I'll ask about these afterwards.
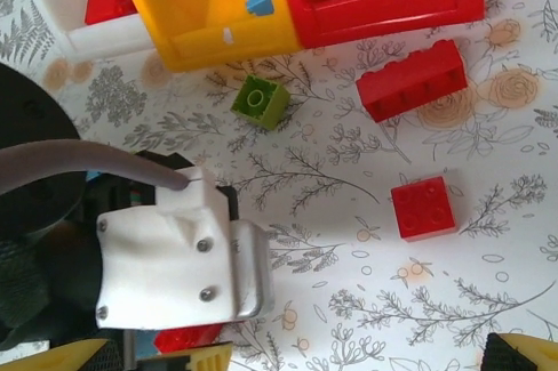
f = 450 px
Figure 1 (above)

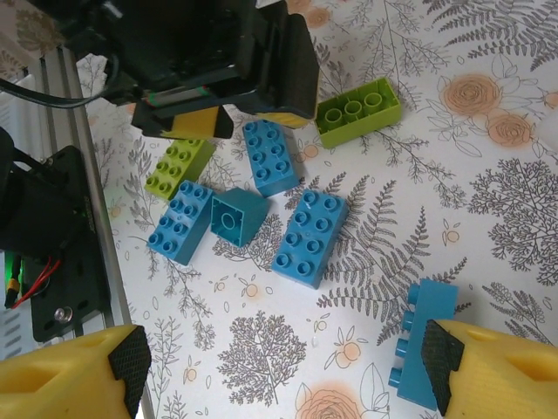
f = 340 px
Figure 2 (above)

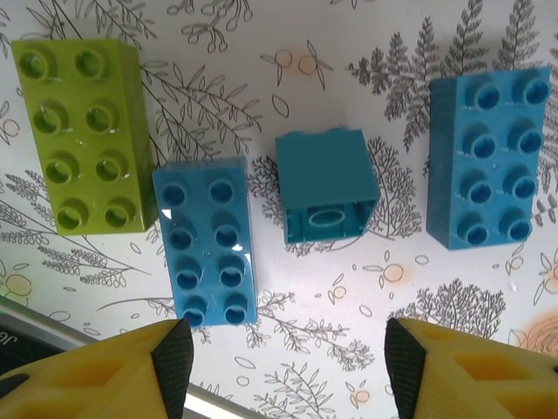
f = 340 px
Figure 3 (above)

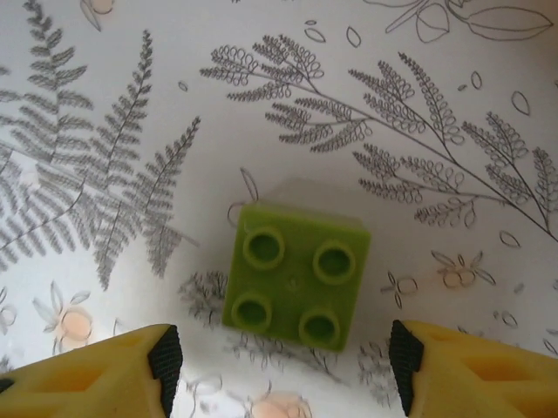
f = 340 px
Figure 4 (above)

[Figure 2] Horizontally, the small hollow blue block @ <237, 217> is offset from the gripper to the left.
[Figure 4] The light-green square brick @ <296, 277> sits 0.02 m from the gripper's fingertips.
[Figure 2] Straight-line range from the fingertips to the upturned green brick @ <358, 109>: 0.22 m.
